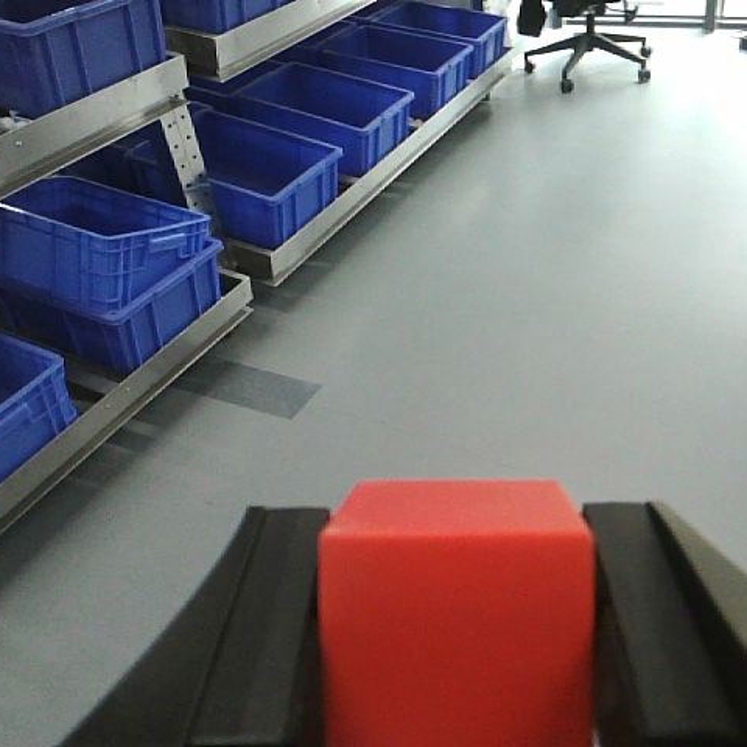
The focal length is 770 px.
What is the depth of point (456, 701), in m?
0.093
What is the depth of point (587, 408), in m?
1.684
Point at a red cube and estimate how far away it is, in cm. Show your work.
Location: (458, 584)
Edge pixels: (319, 613), (593, 613)
Apparent size = 593 - 319 = 274 px
Real size ≈ 3.3 cm
Distance = focal length × real size / apparent size = 770 × 3.3 / 274 = 9.3 cm
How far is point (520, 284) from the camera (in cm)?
211.5
